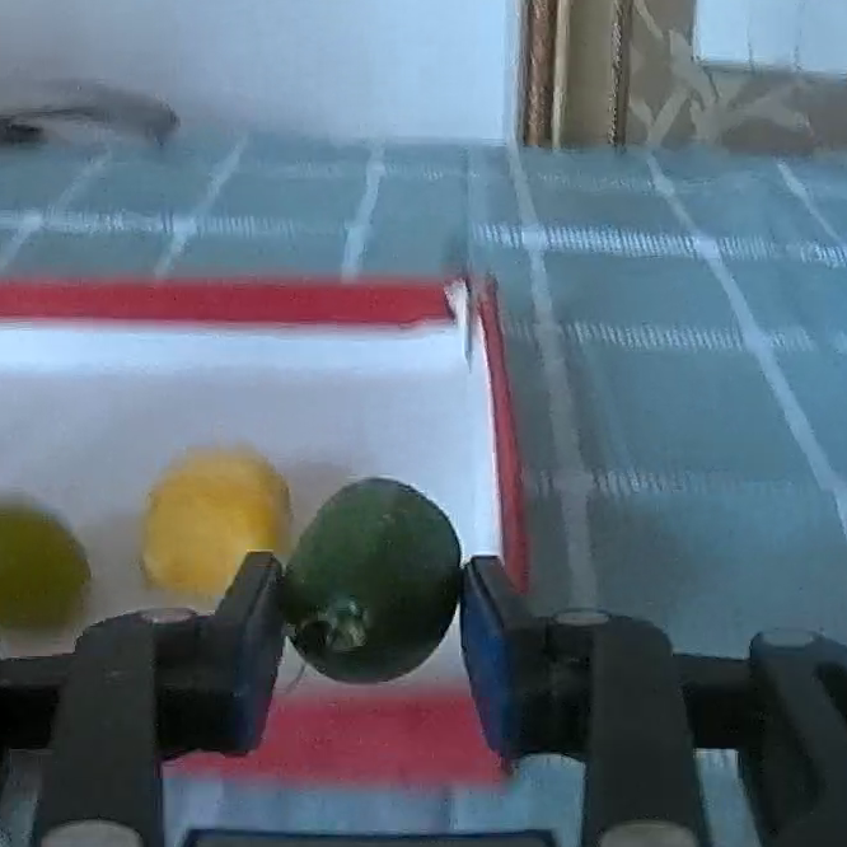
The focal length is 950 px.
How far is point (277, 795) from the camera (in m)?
0.191
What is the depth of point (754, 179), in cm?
57.1
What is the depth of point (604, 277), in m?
0.438
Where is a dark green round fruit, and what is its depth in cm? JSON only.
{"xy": [374, 575], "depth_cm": 12.9}
